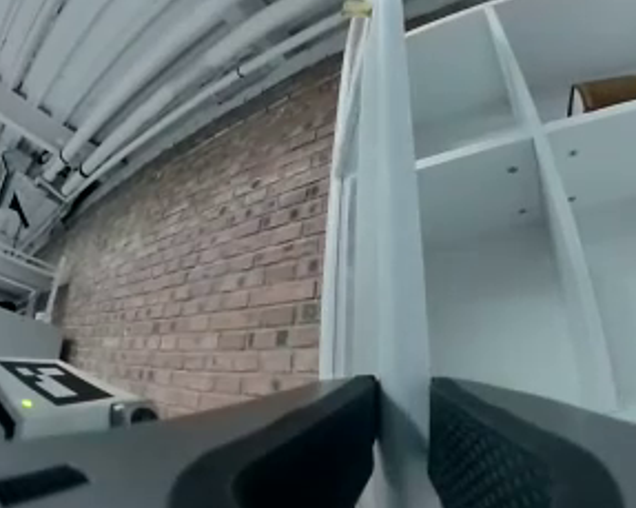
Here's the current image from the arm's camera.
Input: If I'm looking through this camera, how far away is the surface at column 160, row 287? [centimetres] Round it.
Output: about 136 cm
Input: I'd like to know the distance between the surface at column 552, row 49 and the surface at column 493, row 429. [centimetres] Round it.
Output: about 71 cm
Input: Any idea how far the surface at column 559, row 38 is from the surface at column 160, row 287? [centimetres] Round it.
Output: about 151 cm
Input: i need the depth for the surface at column 165, row 367
[centimetres] Round it.
Output: about 116 cm
